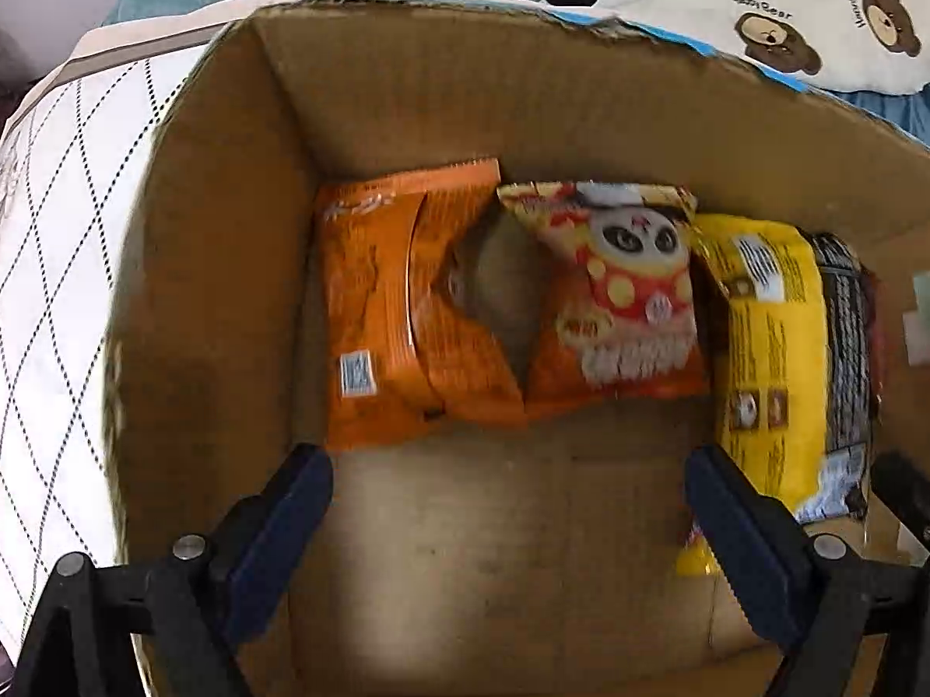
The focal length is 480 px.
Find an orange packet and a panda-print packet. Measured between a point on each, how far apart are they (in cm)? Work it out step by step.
Orange packet: pixel (409, 362), depth ≈ 16.1 cm
Panda-print packet: pixel (617, 316), depth ≈ 16.3 cm
Gap in the image plane ≈ 7.4 cm
Depth gap = 16.3 - 16.1 = 0.2 cm
Total distance = sqrt(gap in the image plane^2 + depth gap^2) = sqrt(7.4^2 + 0.2^2) = 7.4 cm
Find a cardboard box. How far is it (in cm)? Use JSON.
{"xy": [487, 569], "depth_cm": 18.2}
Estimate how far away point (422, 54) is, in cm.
11.5
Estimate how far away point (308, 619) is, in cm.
16.8
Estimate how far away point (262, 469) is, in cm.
15.3
